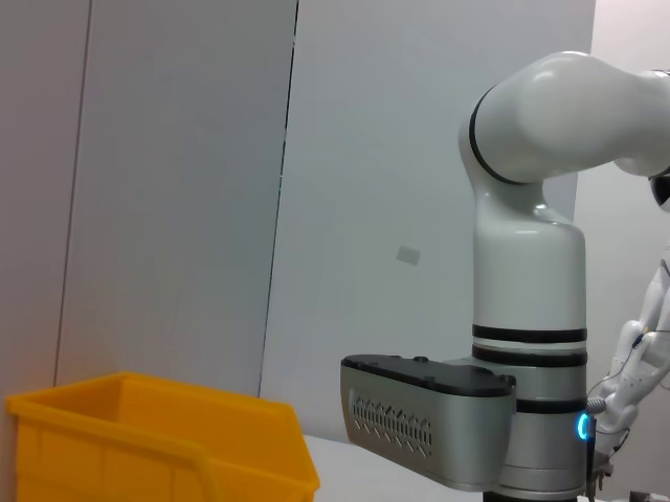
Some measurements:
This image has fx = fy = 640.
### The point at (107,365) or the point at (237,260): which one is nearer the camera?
That would be the point at (107,365).

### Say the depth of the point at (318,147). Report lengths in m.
Its depth is about 0.907m.

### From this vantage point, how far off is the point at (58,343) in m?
Roughly 0.547m.

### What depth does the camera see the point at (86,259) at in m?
Depth: 0.569m.

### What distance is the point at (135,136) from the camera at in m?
0.617m, roughly.

